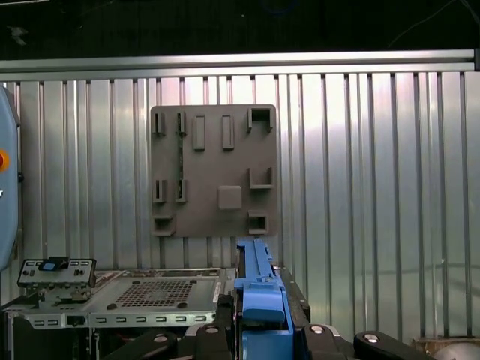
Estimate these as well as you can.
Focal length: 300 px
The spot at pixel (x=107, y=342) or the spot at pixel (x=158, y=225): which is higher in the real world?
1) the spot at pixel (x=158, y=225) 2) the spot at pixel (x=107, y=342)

2

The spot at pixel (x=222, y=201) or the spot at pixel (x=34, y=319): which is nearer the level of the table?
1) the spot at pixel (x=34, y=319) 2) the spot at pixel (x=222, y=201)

2

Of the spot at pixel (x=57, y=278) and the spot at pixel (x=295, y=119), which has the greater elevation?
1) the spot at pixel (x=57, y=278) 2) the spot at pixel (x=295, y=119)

1

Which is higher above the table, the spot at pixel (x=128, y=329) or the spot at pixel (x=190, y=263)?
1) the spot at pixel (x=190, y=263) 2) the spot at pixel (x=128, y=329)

2

